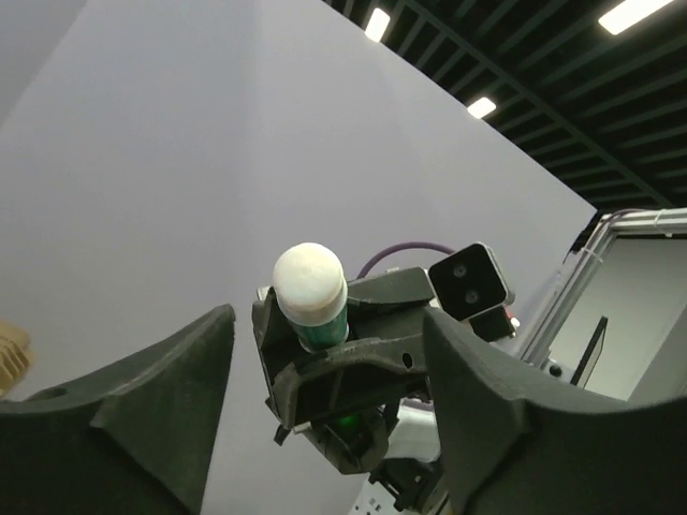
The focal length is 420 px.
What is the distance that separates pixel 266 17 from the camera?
29.14 inches

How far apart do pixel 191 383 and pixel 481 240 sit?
0.78m

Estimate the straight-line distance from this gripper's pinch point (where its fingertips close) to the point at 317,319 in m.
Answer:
0.04

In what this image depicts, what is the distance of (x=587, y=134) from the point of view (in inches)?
101.18

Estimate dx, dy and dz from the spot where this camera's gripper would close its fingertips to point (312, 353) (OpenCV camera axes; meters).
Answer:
(-0.007, 0.017, 0.018)

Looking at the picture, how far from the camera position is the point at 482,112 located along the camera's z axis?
3.07 meters

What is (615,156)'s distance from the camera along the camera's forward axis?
2614 mm

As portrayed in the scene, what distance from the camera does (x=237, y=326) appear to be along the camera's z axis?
0.78 meters

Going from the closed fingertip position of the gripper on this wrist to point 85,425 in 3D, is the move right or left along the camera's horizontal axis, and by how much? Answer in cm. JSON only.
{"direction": "left", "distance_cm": 3.4}

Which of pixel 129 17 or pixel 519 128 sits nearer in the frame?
pixel 129 17

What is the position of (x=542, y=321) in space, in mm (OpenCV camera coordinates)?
(393, 118, 842)

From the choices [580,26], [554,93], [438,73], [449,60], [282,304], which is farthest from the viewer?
[438,73]

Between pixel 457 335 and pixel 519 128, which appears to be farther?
pixel 519 128

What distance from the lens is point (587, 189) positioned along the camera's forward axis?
3190 millimetres

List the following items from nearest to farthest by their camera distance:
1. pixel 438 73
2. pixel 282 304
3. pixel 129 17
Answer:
pixel 282 304 < pixel 129 17 < pixel 438 73

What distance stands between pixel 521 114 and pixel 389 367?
9.919 ft

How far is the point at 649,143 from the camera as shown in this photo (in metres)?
2.43

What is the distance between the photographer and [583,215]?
2.774ft

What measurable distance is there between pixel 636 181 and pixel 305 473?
282.4 centimetres

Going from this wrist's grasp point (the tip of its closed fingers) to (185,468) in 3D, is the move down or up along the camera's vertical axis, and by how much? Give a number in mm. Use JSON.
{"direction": "down", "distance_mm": 32}

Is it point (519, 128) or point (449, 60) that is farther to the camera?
point (519, 128)

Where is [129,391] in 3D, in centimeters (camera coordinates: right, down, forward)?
(-4.0, 2.4, 7.8)

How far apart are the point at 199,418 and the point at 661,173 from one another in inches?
127.66

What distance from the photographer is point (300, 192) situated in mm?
772

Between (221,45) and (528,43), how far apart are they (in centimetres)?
212.0

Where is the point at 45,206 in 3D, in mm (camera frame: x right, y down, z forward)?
(-529, -99, 731)

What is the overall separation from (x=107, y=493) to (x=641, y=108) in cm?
286.8
